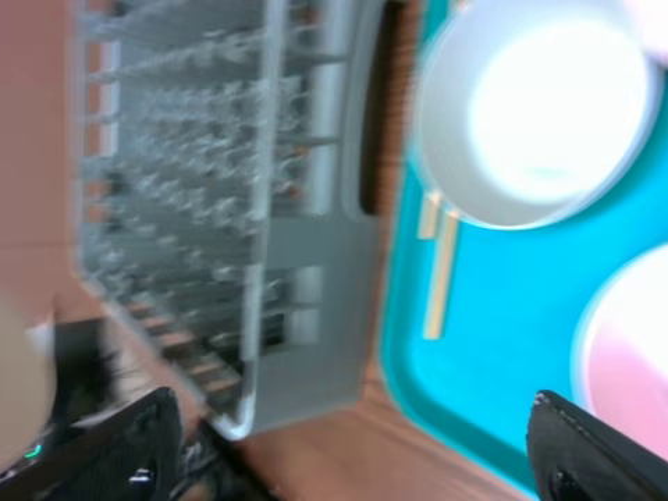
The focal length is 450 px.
| the surface at (359, 348) depth from viewpoint | 0.361 m. |
| the surface at (351, 183) depth from viewpoint | 0.319 m. |
| farther item, the surface at (665, 43) vs the surface at (388, 400) | The surface at (388, 400). |
| the surface at (446, 452) range from camera | 0.311 m. |
| depth of the surface at (322, 260) | 0.320 m. |
| the surface at (305, 38) depth estimate | 0.281 m. |
